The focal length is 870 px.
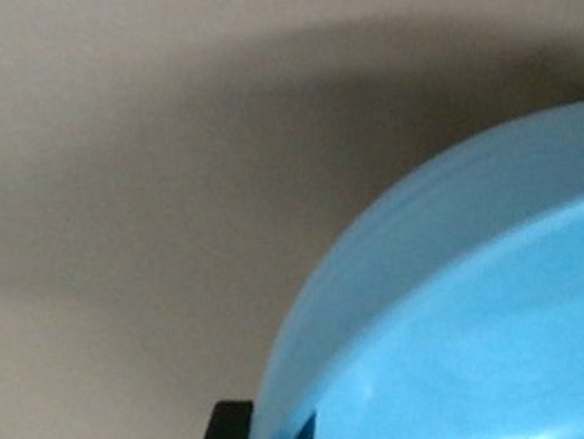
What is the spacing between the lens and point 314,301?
0.138 m

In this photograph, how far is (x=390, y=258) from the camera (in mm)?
125

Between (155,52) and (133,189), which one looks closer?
(155,52)

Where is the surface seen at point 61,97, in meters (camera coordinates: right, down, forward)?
(-0.049, -0.026, 0.183)

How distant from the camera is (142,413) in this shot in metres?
0.244

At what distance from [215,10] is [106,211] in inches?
2.29

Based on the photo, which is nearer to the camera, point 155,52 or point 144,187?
point 155,52

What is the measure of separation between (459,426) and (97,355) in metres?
0.095

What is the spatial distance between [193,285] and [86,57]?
0.064 metres

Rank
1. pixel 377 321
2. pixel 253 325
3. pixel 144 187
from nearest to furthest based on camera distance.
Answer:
pixel 377 321 → pixel 144 187 → pixel 253 325

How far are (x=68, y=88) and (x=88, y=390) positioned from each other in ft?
0.308

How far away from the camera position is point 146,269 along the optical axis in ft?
0.693

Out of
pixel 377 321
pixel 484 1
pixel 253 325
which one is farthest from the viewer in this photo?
pixel 253 325

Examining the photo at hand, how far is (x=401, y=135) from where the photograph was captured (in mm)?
184

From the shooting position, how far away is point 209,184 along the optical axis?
0.195 metres

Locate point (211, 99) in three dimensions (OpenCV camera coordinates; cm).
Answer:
(-1.7, -2.5, 18.1)

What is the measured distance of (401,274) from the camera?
0.120m

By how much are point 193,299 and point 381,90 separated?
7.4cm

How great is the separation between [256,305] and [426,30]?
8.3 centimetres

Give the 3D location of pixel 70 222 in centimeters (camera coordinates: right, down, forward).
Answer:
(-5.1, 0.0, 20.4)

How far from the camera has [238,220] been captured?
20.1 cm

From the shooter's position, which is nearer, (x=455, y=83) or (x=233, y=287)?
(x=455, y=83)

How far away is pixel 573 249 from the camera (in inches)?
7.11
